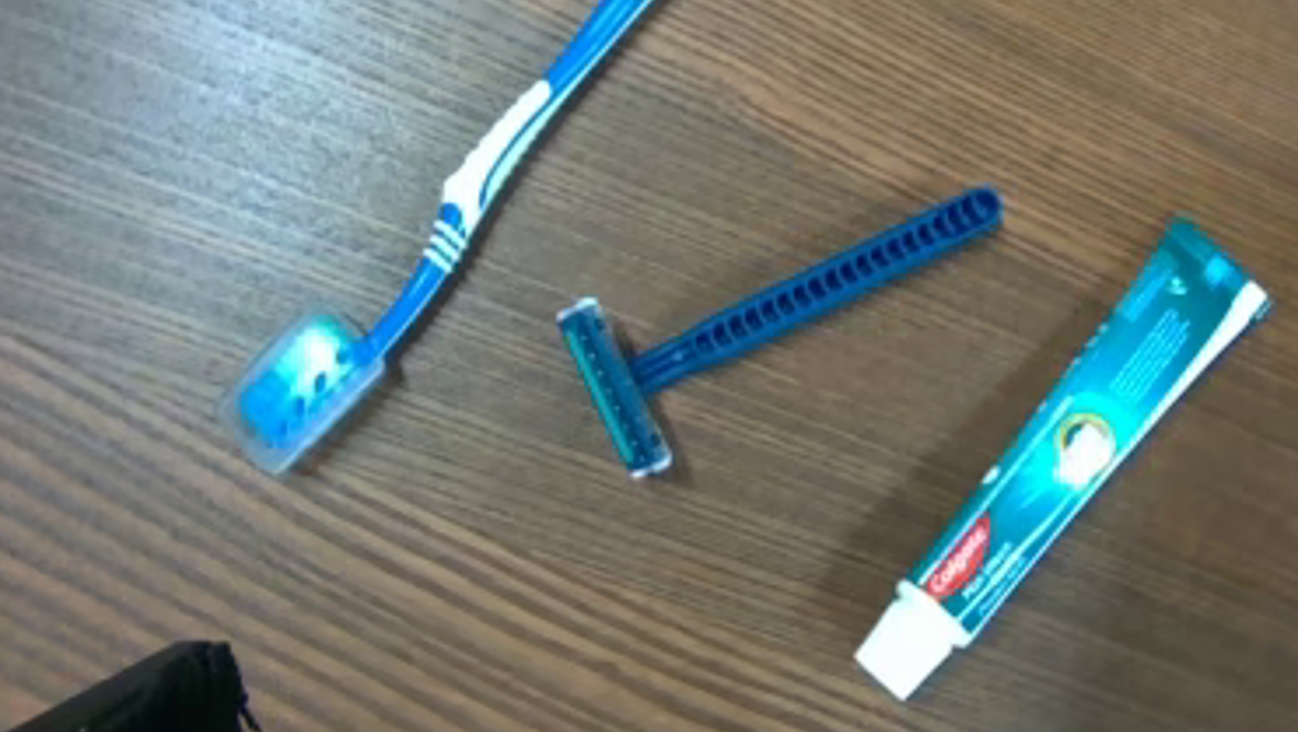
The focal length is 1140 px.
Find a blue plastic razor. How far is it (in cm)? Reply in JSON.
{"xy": [953, 222], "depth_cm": 28.8}
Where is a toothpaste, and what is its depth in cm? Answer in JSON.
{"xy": [1194, 299], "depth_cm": 29.7}
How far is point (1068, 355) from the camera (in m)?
0.30
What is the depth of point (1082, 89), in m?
0.30
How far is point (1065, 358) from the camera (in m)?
0.30
